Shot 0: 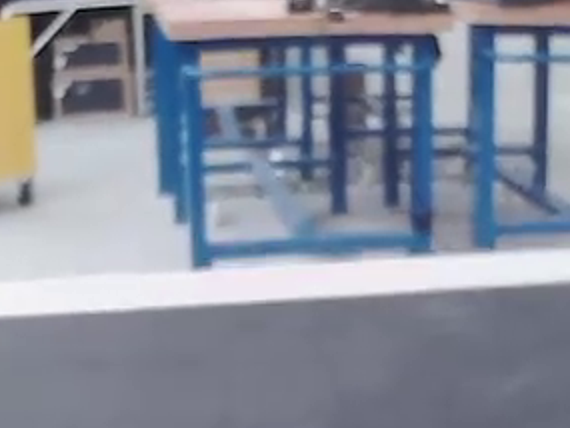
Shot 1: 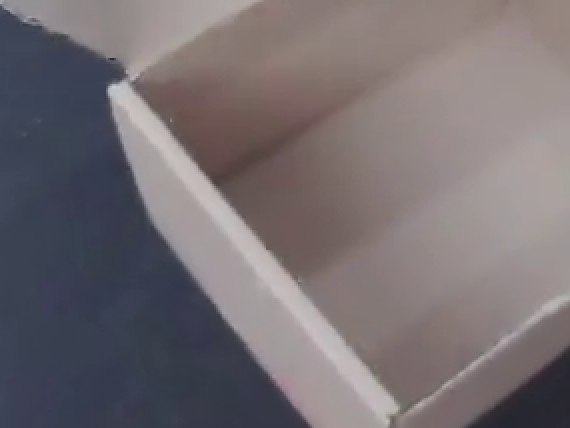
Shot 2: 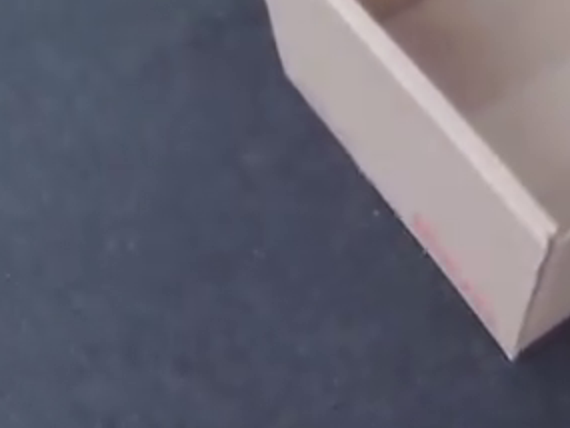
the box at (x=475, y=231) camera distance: 0.3 meters
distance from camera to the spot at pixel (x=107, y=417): 0.3 meters
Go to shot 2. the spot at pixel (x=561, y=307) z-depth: 0.3 meters
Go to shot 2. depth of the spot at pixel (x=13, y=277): 0.4 meters
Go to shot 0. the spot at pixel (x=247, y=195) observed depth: 4.6 meters
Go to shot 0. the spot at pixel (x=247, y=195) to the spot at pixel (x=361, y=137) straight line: 0.5 meters
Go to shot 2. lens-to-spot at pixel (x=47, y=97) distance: 0.4 meters
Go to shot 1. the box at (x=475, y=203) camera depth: 0.4 meters
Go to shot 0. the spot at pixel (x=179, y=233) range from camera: 4.3 meters
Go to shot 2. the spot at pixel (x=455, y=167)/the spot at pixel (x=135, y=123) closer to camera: the spot at pixel (x=455, y=167)
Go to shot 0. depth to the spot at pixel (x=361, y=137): 4.6 meters
